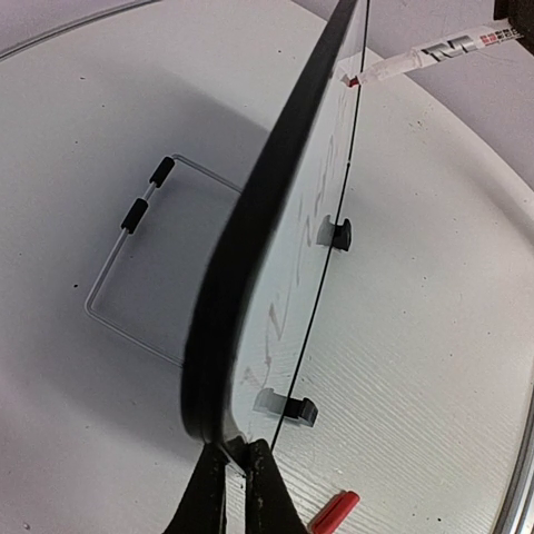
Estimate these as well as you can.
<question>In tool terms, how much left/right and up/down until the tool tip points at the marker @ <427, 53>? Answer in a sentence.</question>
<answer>Adjust 0.081 m to the right and 0.110 m up.</answer>
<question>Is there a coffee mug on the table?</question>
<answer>No, there isn't.</answer>
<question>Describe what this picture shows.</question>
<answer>A small upright board with a black edge and a wire stand is on a white round-edged table, with a marker touching its surface and black gripper fingers at the bottom of the view.</answer>
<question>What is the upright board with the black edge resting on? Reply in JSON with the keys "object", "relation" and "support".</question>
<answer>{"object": "upright board with black edge", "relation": "on", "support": "white table"}</answer>
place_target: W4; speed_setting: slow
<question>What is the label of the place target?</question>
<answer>W4</answer>
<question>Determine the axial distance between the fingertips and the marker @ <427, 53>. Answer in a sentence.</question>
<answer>The marker @ <427, 53> is 0.098 m ahead.</answer>
